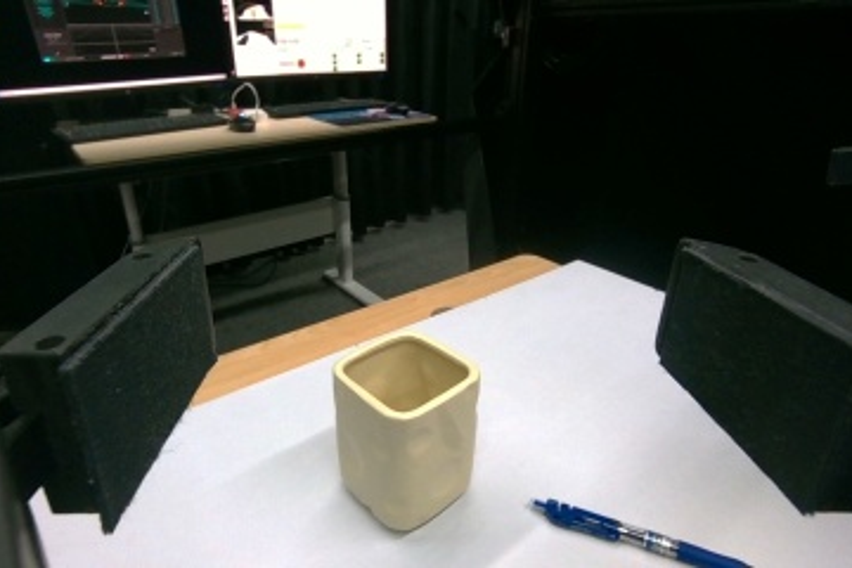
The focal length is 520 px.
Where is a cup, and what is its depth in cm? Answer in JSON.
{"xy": [408, 429], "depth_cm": 30.8}
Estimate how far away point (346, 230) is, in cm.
206.1
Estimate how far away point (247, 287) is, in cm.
219.5
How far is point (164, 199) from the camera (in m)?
1.918
